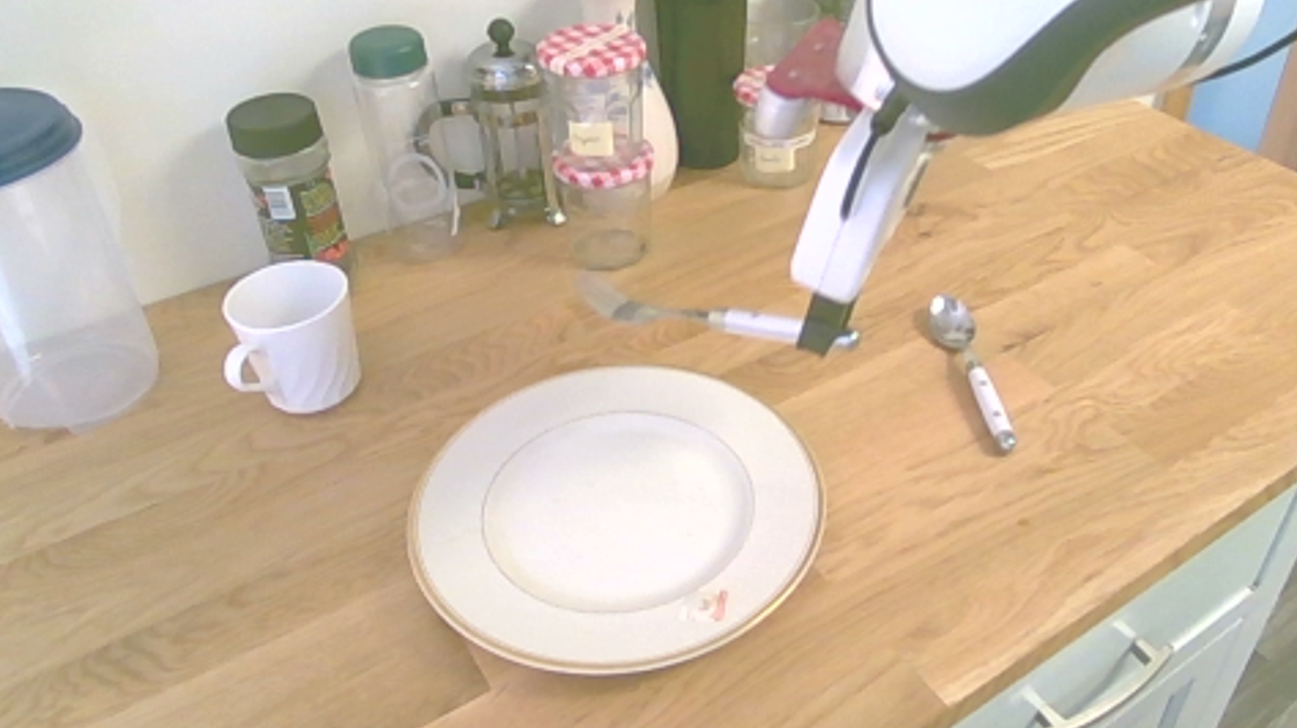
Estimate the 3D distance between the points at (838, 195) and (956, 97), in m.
0.117
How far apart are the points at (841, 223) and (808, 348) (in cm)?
16.7
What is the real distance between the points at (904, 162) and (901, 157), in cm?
0.4
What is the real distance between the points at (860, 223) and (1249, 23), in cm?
17.3
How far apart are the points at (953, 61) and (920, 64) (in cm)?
1.4
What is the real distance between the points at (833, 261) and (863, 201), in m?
0.032
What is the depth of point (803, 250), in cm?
50.0
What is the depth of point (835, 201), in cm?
48.6
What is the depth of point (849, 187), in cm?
46.9
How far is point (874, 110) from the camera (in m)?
0.511
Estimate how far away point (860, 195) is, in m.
0.482
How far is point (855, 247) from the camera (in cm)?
49.1
